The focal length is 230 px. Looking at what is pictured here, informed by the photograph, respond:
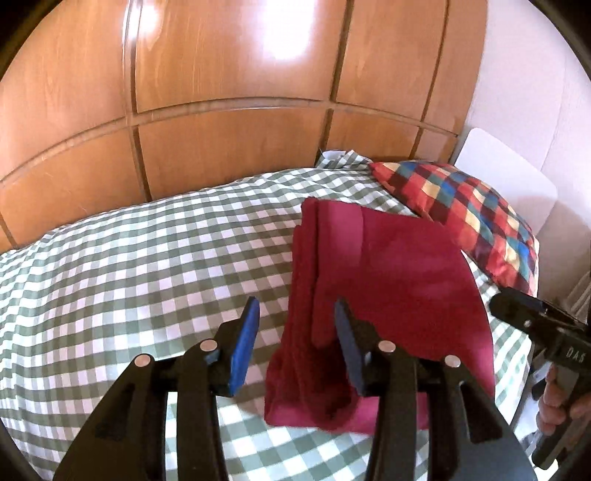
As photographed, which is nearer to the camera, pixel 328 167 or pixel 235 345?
pixel 235 345

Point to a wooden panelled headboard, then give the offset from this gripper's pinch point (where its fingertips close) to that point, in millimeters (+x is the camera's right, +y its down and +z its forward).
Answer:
[222,148], offset (-130, -208, 236)

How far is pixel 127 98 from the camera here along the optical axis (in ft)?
0.719

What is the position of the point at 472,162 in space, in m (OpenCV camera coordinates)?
(0.760, -0.358, 0.707)

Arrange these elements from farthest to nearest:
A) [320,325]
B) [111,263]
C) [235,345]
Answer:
[111,263]
[320,325]
[235,345]

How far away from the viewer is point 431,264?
200mm

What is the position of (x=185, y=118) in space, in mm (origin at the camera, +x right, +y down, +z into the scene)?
(-177, -206, 297)

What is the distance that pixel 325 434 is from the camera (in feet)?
0.418

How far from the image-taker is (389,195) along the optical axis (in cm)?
39.9

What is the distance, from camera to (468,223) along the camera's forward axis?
307 millimetres

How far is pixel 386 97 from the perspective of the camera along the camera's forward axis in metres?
0.435

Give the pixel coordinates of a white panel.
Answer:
(510, 185)

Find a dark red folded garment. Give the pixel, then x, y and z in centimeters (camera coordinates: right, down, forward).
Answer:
[399, 289], at (9.0, 3.7, 18.0)

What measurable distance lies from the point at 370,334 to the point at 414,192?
366mm

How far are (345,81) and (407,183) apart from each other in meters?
0.244

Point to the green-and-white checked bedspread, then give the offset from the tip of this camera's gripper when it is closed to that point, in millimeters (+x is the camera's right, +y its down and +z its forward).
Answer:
[129,281], offset (-178, 4, 67)

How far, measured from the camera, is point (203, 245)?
253 mm

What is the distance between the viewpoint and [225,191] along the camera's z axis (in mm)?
339

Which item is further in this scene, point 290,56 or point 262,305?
point 290,56

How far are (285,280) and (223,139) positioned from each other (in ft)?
0.917

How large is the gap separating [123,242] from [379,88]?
0.581m
